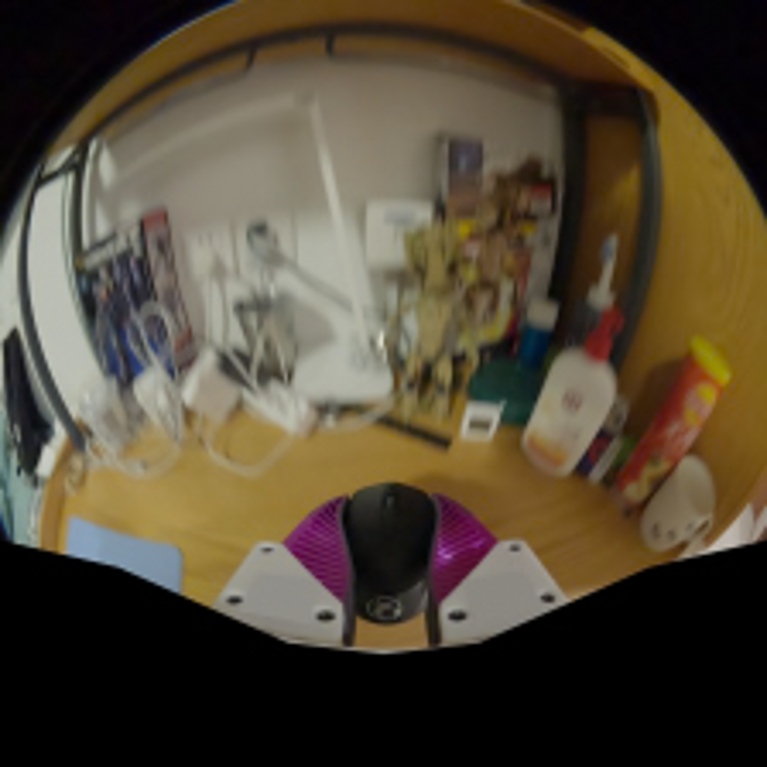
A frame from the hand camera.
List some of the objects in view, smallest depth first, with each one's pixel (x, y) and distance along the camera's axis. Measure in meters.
white lotion bottle: [576, 395]; 0.251 m
white cable: [148, 309]; 0.333 m
white power adapter: [207, 392]; 0.344 m
white power adapter: [155, 392]; 0.350 m
white cable: [207, 439]; 0.352 m
white power adapter: [275, 402]; 0.363 m
blue bottle: [542, 316]; 0.389 m
white cable: [385, 405]; 0.401 m
white desk lamp: [340, 371]; 0.446 m

